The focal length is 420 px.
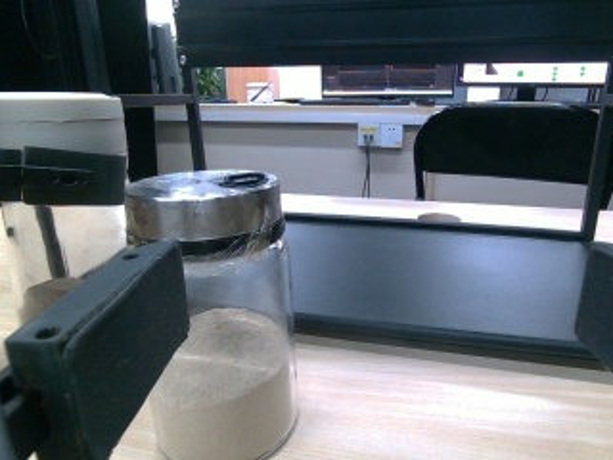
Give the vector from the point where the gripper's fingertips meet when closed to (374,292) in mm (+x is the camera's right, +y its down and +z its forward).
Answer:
(32, 37, 190)

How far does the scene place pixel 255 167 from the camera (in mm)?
1860

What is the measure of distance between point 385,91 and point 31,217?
1.901 meters

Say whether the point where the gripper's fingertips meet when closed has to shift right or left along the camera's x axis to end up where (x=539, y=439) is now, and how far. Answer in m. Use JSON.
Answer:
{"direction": "right", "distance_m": 0.090}

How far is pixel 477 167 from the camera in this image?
39.75 inches

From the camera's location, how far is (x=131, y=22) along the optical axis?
1587 mm

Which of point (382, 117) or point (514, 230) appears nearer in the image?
point (514, 230)

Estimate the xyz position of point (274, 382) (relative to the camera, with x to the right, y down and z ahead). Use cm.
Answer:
(-1.3, 6.4, 17.6)

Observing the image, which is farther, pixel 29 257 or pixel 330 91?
pixel 330 91

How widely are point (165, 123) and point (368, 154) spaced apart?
3.058ft

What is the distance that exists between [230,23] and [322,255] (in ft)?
0.801

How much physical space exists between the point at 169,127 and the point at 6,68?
0.589 metres

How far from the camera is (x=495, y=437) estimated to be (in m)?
0.186

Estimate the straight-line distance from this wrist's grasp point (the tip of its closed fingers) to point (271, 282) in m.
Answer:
0.061

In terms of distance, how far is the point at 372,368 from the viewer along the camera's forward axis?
239 mm

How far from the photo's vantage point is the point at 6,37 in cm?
154.9

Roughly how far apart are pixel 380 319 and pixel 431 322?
0.033 metres

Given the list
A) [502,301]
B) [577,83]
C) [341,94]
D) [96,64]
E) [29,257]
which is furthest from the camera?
[341,94]

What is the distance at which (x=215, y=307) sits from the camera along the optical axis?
0.500 feet

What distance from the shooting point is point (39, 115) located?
209 millimetres

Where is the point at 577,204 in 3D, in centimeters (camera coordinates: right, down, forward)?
(104.2, -10.0, 150.9)

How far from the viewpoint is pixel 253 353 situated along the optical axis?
0.543 feet

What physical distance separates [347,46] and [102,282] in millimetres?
368

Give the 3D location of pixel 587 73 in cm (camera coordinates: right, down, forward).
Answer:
(113.6, -63.3, 158.5)

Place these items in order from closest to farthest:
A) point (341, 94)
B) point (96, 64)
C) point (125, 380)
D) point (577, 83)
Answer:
point (125, 380), point (96, 64), point (577, 83), point (341, 94)

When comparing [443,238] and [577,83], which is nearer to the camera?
[443,238]

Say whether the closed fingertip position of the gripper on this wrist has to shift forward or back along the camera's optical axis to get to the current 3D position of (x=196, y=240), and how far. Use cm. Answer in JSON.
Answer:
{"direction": "forward", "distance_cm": 3.3}
